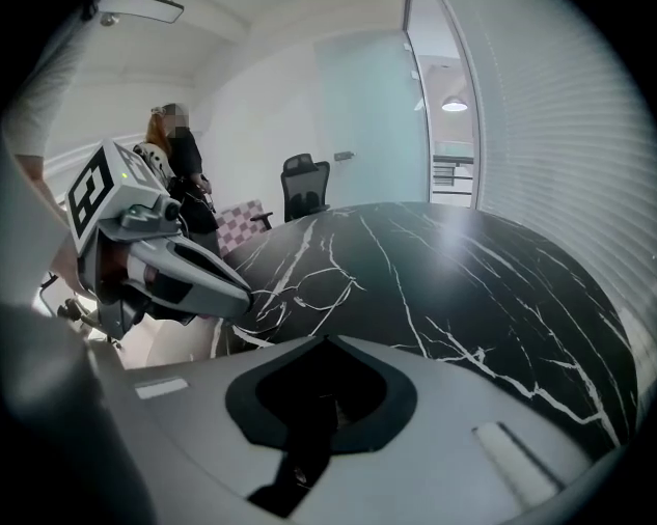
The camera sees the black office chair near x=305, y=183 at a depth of 4.5 feet.
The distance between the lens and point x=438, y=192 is 5.0 feet.
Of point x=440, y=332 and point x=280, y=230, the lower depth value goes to point x=440, y=332.
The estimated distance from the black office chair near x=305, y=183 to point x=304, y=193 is 0.3 feet.
